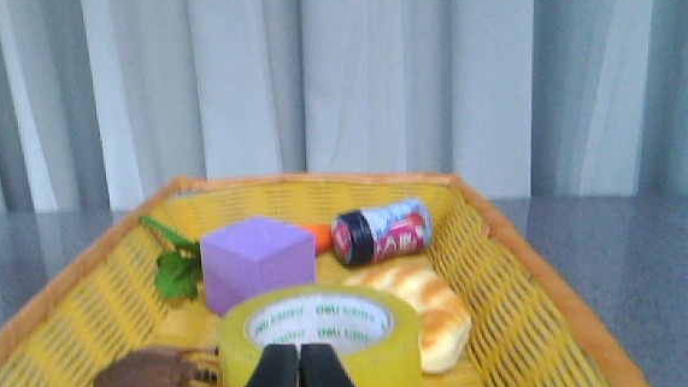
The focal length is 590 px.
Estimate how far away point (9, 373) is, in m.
0.27
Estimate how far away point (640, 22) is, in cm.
63.0
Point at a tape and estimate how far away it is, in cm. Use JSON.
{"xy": [370, 326], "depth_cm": 34.5}
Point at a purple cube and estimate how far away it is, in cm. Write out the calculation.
Position in the image: (258, 254)
Opposite edges: (204, 277), (314, 238)
Size in the image = sqrt((314 - 204)**2 + (277 - 238)**2) = 117 px
Physical size ~ 8.6 cm
Depth = focal length * physical size / size in the image = 590 * 8.6 / 117 = 43.4 cm
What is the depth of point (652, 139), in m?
0.71
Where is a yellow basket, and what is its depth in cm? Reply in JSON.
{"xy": [541, 375], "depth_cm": 29.2}
